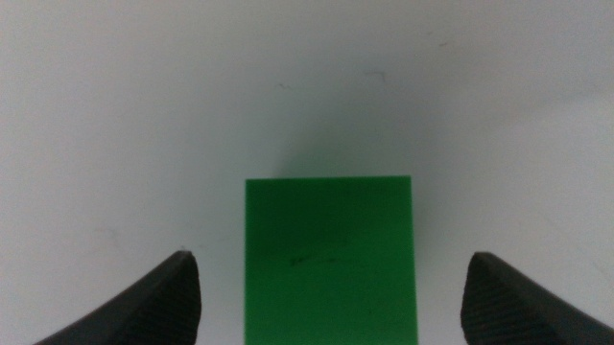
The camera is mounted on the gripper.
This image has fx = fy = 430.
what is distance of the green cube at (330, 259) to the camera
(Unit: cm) The depth is 13.1 centimeters.
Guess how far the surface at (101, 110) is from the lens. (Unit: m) 0.177 meters from the camera.
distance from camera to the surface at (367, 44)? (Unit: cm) 18.0 centimeters or so.
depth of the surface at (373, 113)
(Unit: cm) Roughly 17.8 centimeters from the viewpoint.
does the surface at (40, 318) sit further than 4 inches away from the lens Yes.
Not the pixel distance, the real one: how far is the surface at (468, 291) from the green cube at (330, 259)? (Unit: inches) approx 1.5 inches
